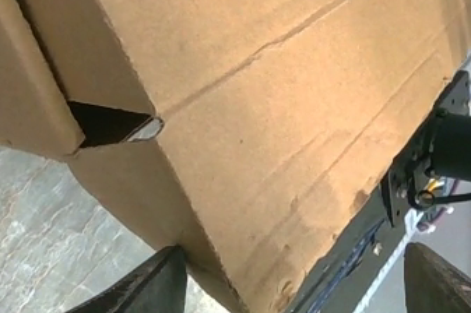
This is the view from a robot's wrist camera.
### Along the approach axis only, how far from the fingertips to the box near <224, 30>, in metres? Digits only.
0.024

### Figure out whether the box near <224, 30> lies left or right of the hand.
left

